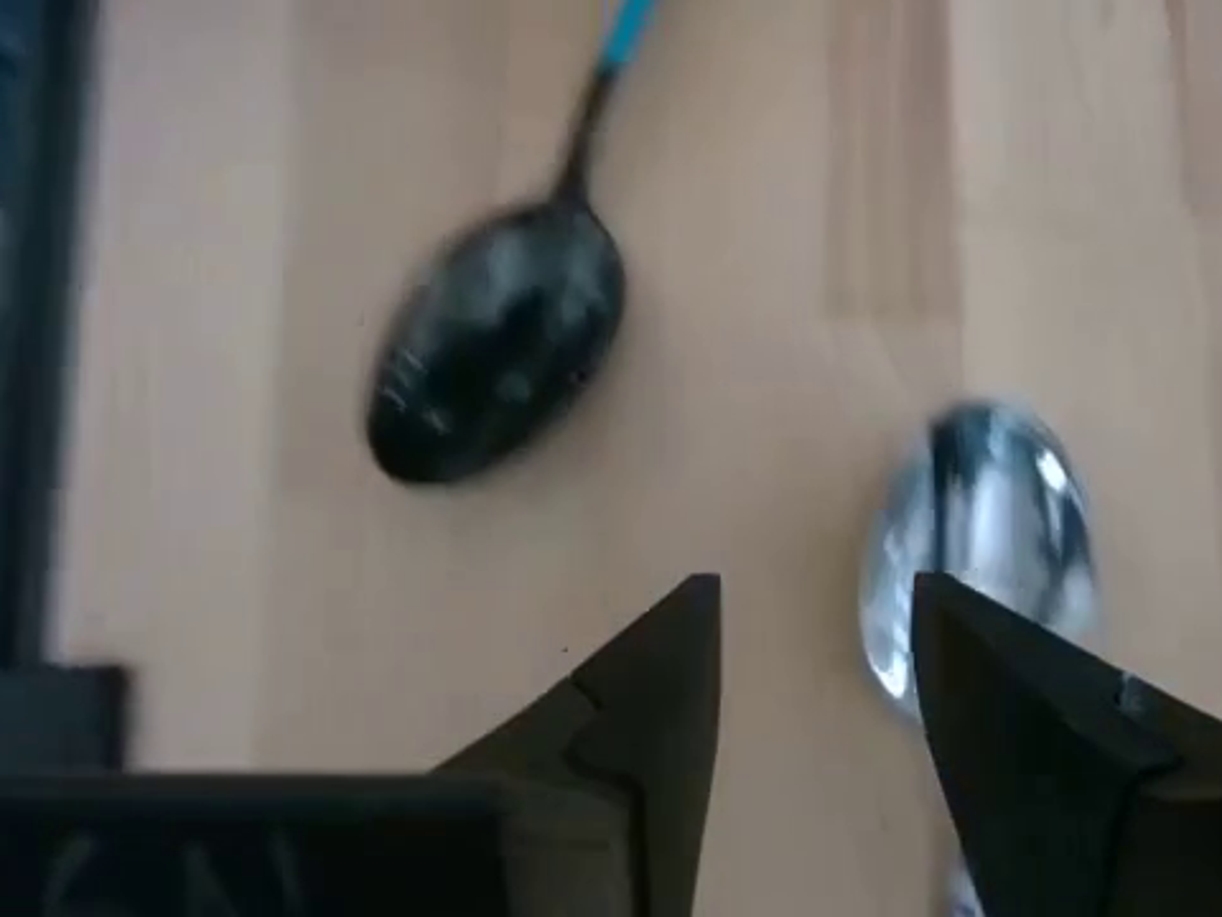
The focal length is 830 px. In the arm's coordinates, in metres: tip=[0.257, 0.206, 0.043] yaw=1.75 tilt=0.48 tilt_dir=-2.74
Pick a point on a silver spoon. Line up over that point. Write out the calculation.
Silver spoon: at (981, 520)
Where the gripper would land: (819, 586)
Offset right in the picture ≈ 0.027 m
Offset up in the picture ≈ 0.011 m
Picture right, in the arm's axes = (cos(yaw), sin(yaw)) = (cos(1.75), sin(1.75)) = (-0.178, 0.984)
Picture up, in the arm's axes = (-sin(yaw), cos(yaw)) = (-0.984, -0.178)
Move = offset right × picture right + offset up × picture up = 0.027 × (-0.178, 0.984) + 0.011 × (-0.984, -0.178) = (-0.016, 0.025) m
Goal = tip + move = (0.257, 0.206) + (-0.016, 0.025) = (0.241, 0.231) m
Length of the move = √((-0.016)² + 0.025²) = 0.030 m
Lined up before the move (within 0.02 m)? 0.030 ≥ 0.02, so no
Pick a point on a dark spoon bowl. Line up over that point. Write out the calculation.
Dark spoon bowl: at (512, 309)
Where the gripper would land: (819, 586)
Offset right in the picture ≈ -0.052 m
Offset up in the picture ≈ 0.048 m
Picture right, in the arm's axes = (cos(yaw), sin(yaw)) = (cos(1.75), sin(1.75)) = (-0.178, 0.984)
Picture up, in the arm's axes = (-sin(yaw), cos(yaw)) = (-0.984, -0.178)
Move = offset right × picture right + offset up × picture up = -0.052 × (-0.178, 0.984) + 0.048 × (-0.984, -0.178) = (-0.038, -0.060) m
Goal = tip + move = (0.257, 0.206) + (-0.038, -0.060) = (0.219, 0.146) m
Length of the move = √((-0.038)² + (-0.060)²) = 0.071 m
Lined up before the move (within 0.02 m)? 0.071 ≥ 0.02, so no
